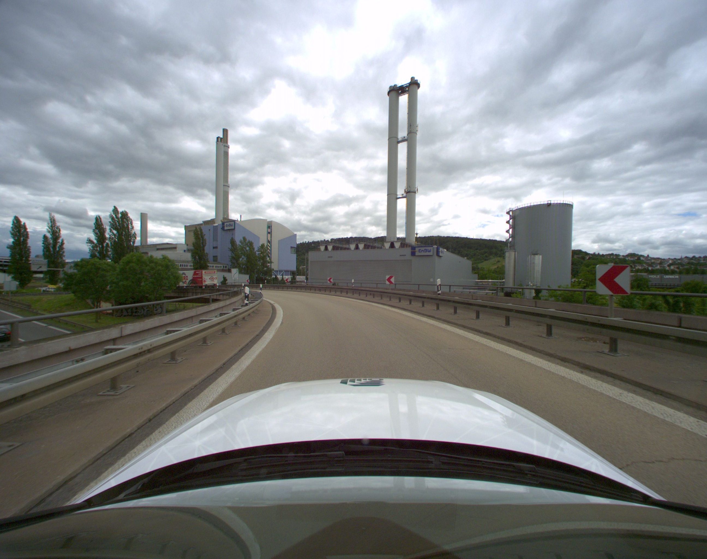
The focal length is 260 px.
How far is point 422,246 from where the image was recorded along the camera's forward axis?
5918 centimetres

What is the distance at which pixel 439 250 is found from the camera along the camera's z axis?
5840 cm

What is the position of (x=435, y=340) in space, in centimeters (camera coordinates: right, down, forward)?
(181, 145, 621)

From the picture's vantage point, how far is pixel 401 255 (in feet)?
204

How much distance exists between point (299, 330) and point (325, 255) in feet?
215

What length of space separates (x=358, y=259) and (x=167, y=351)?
64.0 m

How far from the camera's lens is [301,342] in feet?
21.6

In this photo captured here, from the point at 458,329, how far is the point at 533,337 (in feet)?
6.04

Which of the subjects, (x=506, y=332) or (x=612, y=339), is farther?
(x=506, y=332)

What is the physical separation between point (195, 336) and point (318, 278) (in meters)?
69.7

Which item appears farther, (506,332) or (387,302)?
(387,302)

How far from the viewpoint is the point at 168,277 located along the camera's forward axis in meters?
34.7

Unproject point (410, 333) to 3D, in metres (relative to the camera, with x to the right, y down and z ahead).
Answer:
(1.40, 1.47, 7.14)

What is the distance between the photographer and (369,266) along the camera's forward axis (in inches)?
2611

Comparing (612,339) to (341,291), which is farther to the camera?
(341,291)

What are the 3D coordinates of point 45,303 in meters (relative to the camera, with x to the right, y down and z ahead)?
(-61.01, 4.82, 51.52)

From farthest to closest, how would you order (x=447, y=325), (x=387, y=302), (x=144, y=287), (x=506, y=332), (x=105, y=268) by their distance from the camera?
(x=105, y=268) > (x=144, y=287) > (x=387, y=302) > (x=447, y=325) > (x=506, y=332)

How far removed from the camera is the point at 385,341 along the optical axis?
6281mm

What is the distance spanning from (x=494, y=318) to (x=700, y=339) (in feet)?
14.8

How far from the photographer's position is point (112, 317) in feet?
158

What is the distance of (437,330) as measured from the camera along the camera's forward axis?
23.7 ft

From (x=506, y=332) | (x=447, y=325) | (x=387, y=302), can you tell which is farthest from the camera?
(x=387, y=302)

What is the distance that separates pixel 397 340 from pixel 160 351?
4.55 meters
